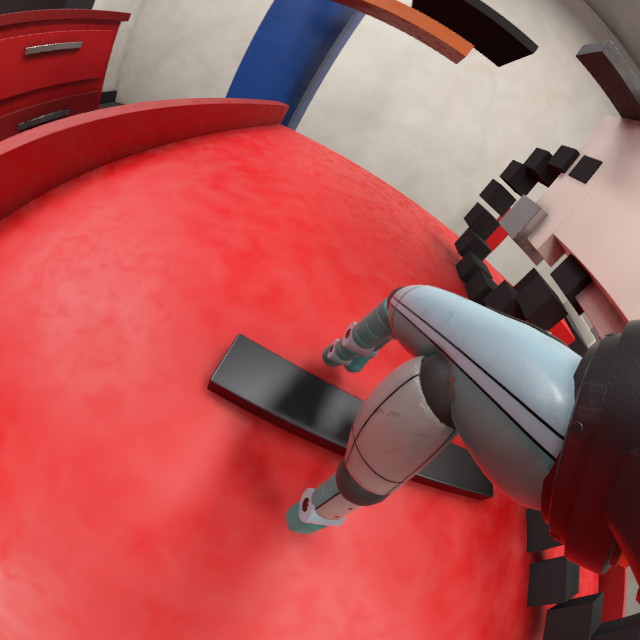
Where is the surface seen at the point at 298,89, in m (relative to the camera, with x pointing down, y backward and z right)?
(-1.227, -1.114, -0.114)

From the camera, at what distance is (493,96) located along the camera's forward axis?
5.768 ft

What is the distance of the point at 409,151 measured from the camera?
2446 millimetres

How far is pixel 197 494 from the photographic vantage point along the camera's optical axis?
0.463 feet

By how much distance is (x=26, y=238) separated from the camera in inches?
6.33

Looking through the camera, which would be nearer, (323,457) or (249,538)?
(249,538)

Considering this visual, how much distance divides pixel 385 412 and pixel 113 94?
501.1 centimetres

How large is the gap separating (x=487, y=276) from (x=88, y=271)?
72.3 cm

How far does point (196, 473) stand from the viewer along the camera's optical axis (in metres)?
0.15

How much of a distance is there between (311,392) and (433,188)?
3121 mm

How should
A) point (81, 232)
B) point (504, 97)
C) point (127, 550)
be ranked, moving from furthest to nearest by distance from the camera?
point (504, 97), point (81, 232), point (127, 550)

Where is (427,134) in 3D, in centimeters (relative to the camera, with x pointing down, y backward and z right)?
(-191.9, -226.9, 111.2)

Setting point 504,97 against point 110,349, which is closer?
point 110,349

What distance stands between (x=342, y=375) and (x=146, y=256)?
22.8 centimetres

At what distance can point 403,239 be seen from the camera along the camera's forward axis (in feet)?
1.92

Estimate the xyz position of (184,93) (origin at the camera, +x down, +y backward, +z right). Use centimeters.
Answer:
(-283.3, -234.6, -169.5)

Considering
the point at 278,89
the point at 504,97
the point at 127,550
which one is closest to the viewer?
the point at 127,550

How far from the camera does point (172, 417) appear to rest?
0.540 ft

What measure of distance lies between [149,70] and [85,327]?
4.38 metres

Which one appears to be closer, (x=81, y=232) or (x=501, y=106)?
(x=81, y=232)

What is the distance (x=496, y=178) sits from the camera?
2332 mm

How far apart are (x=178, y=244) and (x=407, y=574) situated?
38.6 centimetres

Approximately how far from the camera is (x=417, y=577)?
155 mm
